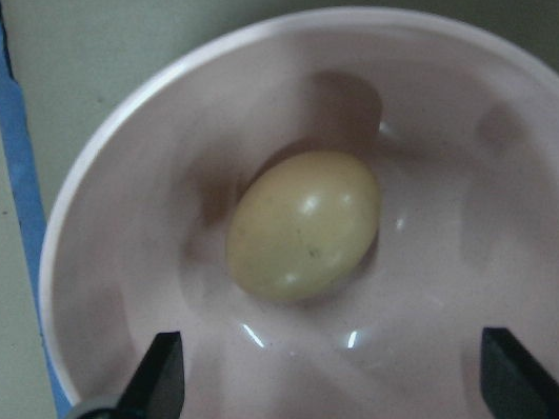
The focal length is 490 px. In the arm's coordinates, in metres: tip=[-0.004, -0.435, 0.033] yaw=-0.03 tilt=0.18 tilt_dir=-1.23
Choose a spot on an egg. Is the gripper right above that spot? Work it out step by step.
Egg: pixel (304, 221)
Going straight down, the gripper lands at: (317, 295)
Offset right in the picture ≈ -0.007 m
Offset up in the picture ≈ 0.042 m
Picture right, in the arm's axes = (cos(yaw), sin(yaw)) = (cos(-0.03), sin(-0.03)) = (1.000, -0.030)
Picture up, in the arm's axes = (-sin(yaw), cos(yaw)) = (0.030, 1.000)
Move = offset right * picture right + offset up * picture up = -0.007 * (1.000, -0.030) + 0.042 * (0.030, 1.000) = (-0.006, 0.042) m
Target = tip + move = (-0.004, -0.435) + (-0.006, 0.042) = (-0.010, -0.393) m
Length of the move = sqrt((-0.006)^2 + 0.042^2) = 0.042 m
Lined up (within 0.02 m)? 0.042 >= 0.02, so no
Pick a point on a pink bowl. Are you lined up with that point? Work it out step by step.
Pink bowl: pixel (499, 171)
Going straight down, the gripper lands at: (317, 295)
Offset right in the picture ≈ 0.053 m
Offset up in the picture ≈ 0.056 m
Picture right, in the arm's axes = (cos(yaw), sin(yaw)) = (cos(-0.03), sin(-0.03)) = (1.000, -0.030)
Picture up, in the arm's axes = (-sin(yaw), cos(yaw)) = (0.030, 1.000)
Move = offset right * picture right + offset up * picture up = 0.053 * (1.000, -0.030) + 0.056 * (0.030, 1.000) = (0.055, 0.054) m
Target = tip + move = (-0.004, -0.435) + (0.055, 0.054) = (0.051, -0.381) m
Length of the move = sqrt(0.055^2 + 0.054^2) = 0.077 m
Lined up (within 0.02 m)? 0.077 >= 0.02, so no
